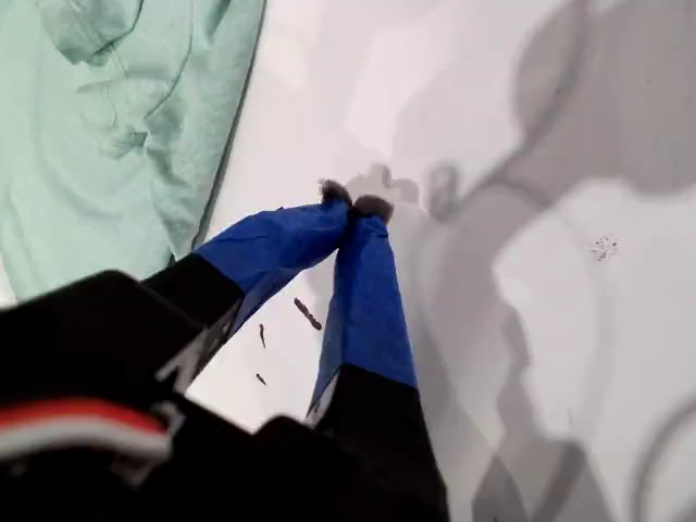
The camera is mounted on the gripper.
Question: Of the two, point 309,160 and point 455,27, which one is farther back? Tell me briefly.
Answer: Looks like point 309,160.

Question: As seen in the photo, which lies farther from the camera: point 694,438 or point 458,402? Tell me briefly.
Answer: point 458,402

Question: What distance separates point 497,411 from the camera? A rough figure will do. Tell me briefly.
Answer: 6 in from the camera.

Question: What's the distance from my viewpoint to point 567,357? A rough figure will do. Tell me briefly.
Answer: About 5 in from the camera.

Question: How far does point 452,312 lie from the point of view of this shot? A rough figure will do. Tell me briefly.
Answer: Somewhere near 6 in.

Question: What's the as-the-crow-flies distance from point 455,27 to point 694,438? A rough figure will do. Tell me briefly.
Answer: Around 5 in, point to point.

